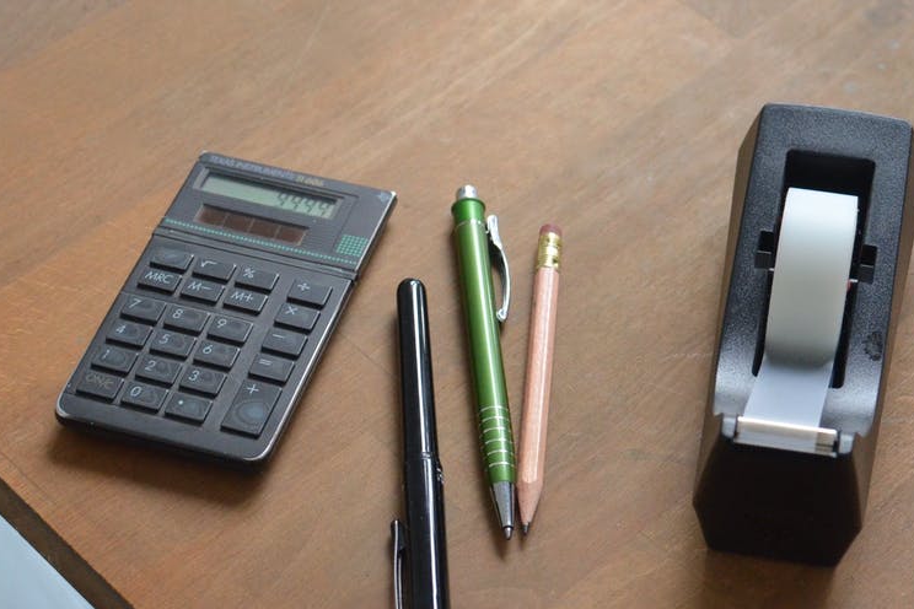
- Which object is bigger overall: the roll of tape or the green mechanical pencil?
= green mechanical pencil
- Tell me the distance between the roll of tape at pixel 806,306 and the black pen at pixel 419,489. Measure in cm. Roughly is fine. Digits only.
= 14
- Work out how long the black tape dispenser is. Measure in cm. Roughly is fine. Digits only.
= 14
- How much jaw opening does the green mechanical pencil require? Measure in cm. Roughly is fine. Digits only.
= 1
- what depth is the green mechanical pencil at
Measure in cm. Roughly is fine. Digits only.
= 74
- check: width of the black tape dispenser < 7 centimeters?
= Yes.
